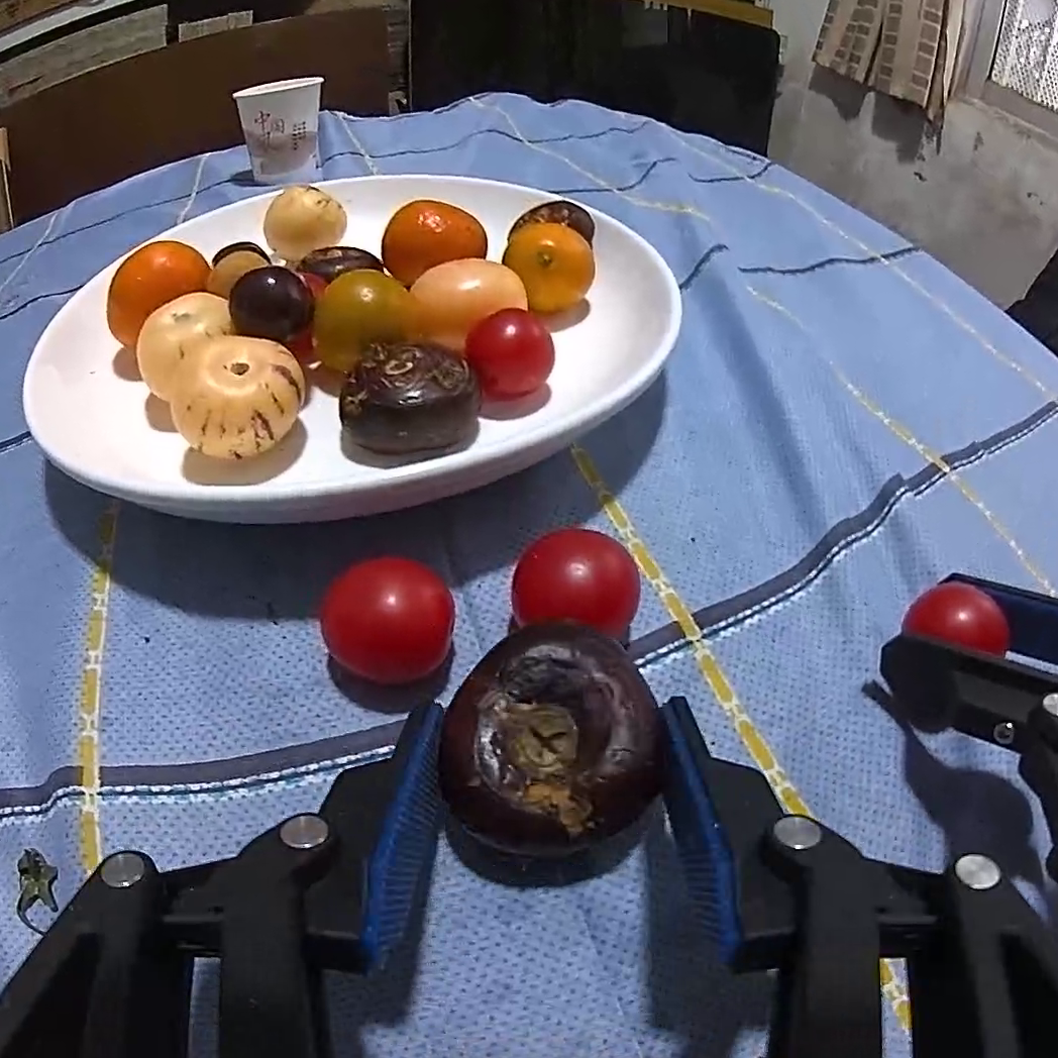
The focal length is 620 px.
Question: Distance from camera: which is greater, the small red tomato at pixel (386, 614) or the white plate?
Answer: The white plate.

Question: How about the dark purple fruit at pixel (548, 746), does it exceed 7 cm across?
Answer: No

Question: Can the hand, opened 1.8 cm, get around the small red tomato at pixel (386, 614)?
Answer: No

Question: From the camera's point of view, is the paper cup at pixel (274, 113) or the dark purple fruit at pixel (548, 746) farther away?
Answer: The paper cup is deeper.

